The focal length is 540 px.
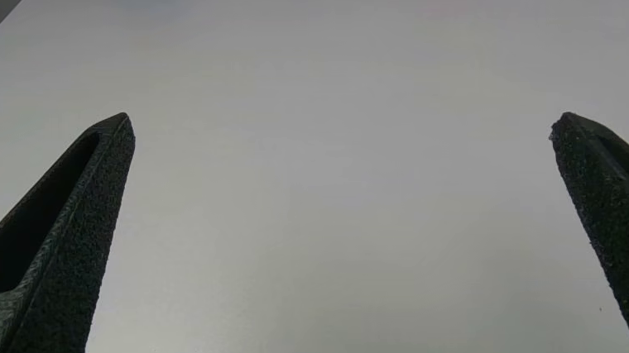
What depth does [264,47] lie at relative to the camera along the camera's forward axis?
41.0 centimetres

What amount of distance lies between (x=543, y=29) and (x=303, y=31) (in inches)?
7.46

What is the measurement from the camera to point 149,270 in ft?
0.856

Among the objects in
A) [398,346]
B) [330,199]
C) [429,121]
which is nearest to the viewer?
[398,346]

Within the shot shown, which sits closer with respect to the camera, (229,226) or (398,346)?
(398,346)

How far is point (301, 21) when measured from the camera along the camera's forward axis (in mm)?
440

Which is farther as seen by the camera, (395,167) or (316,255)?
(395,167)

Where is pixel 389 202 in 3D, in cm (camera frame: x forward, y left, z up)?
(28.9, -4.0, -1.3)

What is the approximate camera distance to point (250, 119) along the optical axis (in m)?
0.345

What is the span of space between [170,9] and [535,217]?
1.147 ft

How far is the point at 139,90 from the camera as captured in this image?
0.374 meters

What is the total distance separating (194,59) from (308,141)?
0.133m

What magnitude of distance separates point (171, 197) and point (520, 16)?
0.319m

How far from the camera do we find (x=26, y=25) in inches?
17.86

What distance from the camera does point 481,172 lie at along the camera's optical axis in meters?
0.303

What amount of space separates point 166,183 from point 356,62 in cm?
16.8

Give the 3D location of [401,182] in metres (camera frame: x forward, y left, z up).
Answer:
(0.299, -0.048, -0.003)

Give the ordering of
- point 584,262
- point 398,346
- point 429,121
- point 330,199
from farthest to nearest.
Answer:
point 429,121
point 330,199
point 584,262
point 398,346

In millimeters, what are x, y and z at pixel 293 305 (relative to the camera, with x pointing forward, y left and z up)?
(244, 10, -58)

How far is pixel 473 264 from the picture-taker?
258 millimetres

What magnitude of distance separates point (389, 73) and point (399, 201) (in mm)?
124

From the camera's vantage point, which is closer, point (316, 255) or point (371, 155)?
point (316, 255)

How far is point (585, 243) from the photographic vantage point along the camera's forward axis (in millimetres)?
264
